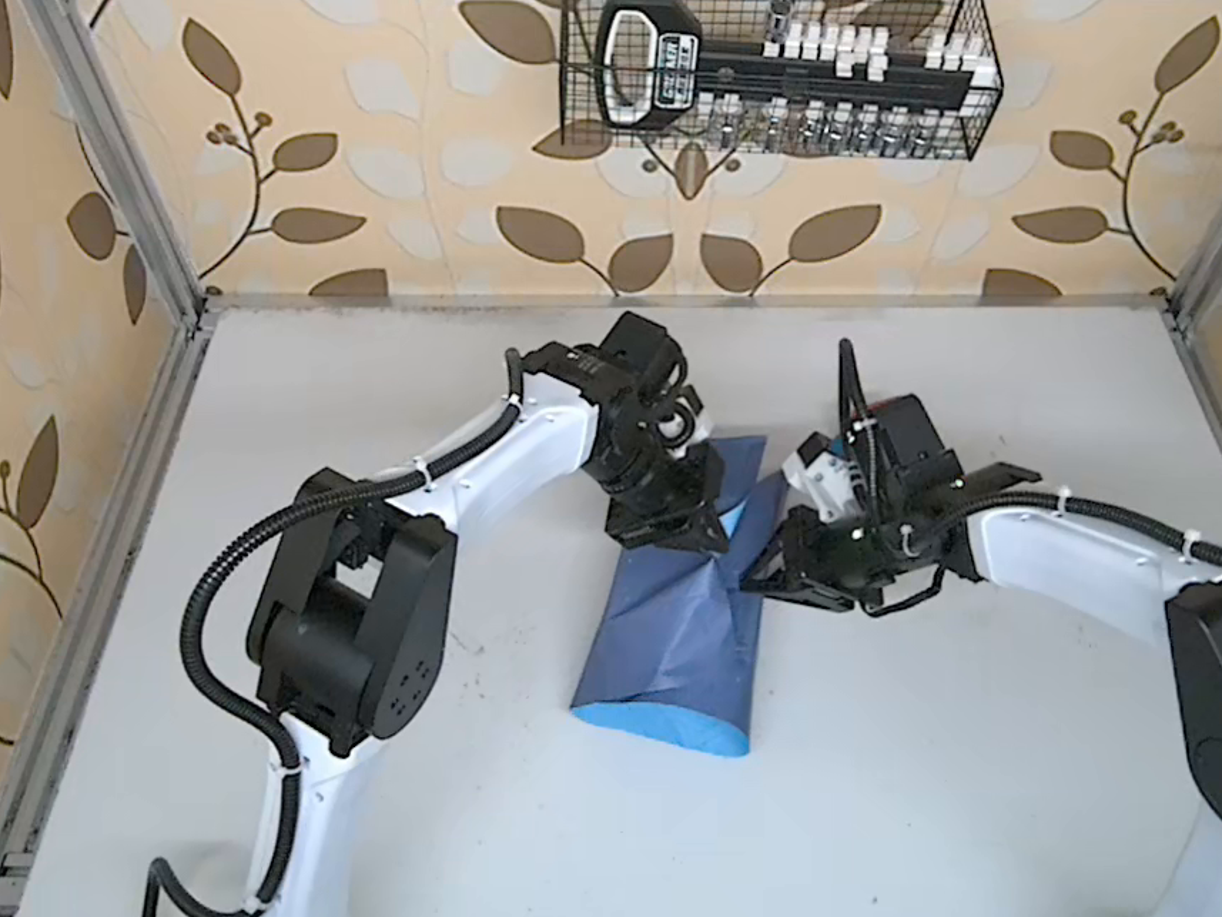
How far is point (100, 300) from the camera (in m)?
1.115
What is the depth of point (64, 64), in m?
0.990
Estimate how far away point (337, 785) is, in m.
0.583
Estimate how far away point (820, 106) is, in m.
0.880
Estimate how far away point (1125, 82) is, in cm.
103.9
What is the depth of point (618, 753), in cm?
88.2
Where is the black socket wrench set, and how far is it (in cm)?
(809, 87), 84.7 cm
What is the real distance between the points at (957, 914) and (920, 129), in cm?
63.4
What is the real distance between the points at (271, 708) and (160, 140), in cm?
73.7
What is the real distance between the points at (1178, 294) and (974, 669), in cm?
59.9
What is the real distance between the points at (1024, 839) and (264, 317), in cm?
94.4
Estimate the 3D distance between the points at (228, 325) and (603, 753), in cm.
68.8
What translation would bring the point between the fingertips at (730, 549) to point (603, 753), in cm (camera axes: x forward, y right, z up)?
-3.3, -11.0, -16.7
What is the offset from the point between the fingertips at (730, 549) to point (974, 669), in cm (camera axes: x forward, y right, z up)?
-0.4, 21.1, -10.4
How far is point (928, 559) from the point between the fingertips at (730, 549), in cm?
23.8
